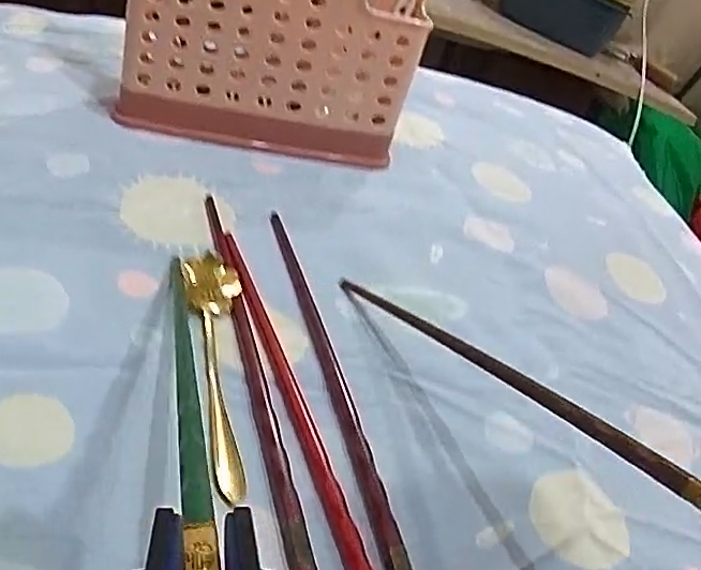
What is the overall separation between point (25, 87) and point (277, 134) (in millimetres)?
183

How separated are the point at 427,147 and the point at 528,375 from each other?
9.00 inches

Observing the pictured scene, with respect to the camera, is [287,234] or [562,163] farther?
[562,163]

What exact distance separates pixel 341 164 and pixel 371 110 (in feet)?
0.135

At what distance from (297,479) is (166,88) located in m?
0.269

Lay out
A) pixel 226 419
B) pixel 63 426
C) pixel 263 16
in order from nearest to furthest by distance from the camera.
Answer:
pixel 63 426
pixel 226 419
pixel 263 16

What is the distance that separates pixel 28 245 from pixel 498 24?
775 millimetres

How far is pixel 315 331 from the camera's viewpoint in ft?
0.981

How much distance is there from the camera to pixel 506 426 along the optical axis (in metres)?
0.293

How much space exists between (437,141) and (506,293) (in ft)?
0.591

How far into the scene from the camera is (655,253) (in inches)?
19.42

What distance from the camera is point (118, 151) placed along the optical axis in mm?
374

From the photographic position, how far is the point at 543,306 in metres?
0.378

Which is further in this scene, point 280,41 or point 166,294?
point 280,41

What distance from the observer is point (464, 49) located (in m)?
0.933

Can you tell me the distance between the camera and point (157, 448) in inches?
8.92

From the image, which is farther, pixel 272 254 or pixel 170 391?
pixel 272 254

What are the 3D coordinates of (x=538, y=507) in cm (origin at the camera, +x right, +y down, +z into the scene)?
(8.3, 9.0, 26.2)

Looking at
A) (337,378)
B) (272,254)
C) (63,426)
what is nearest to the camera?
(63,426)

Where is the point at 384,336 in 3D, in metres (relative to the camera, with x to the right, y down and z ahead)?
(0.016, 0.024, 0.314)

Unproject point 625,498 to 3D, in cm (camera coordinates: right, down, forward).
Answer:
(13.4, 9.5, 28.2)

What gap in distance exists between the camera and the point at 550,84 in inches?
38.57

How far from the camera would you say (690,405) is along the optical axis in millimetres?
357
